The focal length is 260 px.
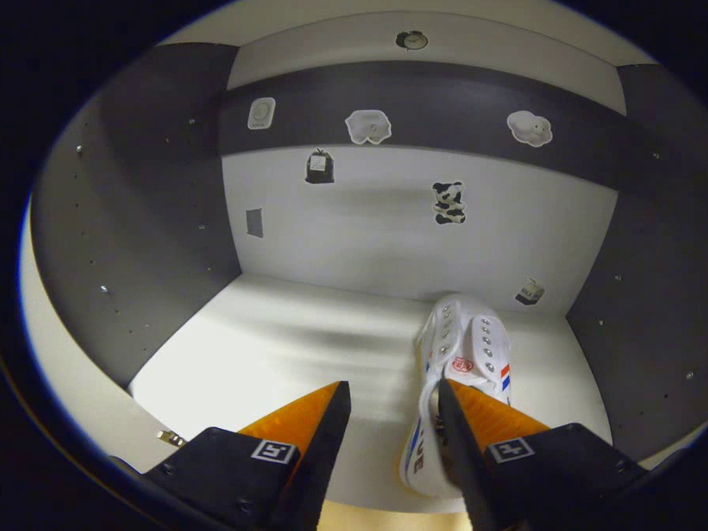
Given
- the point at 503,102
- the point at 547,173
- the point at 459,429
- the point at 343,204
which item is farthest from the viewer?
the point at 343,204

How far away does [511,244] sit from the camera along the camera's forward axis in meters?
0.234

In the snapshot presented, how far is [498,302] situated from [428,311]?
94mm

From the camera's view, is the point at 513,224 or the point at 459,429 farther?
the point at 513,224

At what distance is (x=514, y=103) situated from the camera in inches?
6.09

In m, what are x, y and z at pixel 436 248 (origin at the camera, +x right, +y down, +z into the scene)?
(0.091, -0.022, 0.267)

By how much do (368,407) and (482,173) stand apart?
0.266 meters

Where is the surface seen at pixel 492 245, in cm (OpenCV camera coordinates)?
(15.0, -2.7, 24.2)

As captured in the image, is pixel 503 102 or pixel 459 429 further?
pixel 503 102

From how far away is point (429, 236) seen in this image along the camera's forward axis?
0.862 feet

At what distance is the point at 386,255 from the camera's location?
0.291 meters

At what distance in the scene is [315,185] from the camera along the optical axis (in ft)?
0.885

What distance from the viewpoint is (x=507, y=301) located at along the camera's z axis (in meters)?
0.272

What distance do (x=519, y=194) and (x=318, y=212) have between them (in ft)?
0.732

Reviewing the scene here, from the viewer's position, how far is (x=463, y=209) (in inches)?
9.23

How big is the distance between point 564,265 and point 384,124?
27.3 centimetres

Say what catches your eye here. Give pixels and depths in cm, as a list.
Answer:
- cabinet shelf [297,352]: 23.6 cm

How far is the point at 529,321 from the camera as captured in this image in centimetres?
25.6
